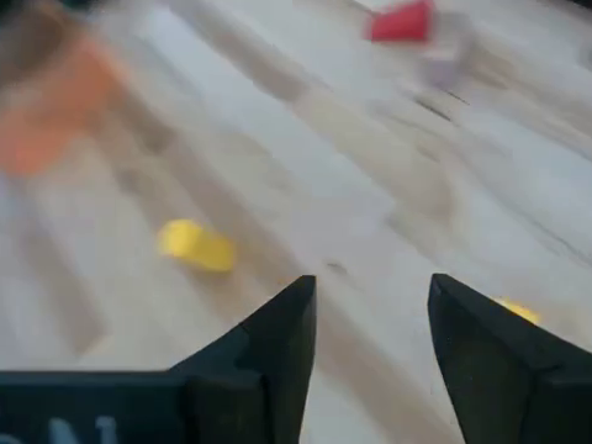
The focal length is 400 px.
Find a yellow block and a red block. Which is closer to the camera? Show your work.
Yellow block: at (193, 244), depth ≈ 30.0 cm
Red block: at (398, 25), depth ≈ 36.1 cm
Comparison: 30.0 < 36.1
Closer: yellow block
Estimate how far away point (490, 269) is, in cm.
28.6
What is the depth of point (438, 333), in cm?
9.6
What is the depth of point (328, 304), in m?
0.313
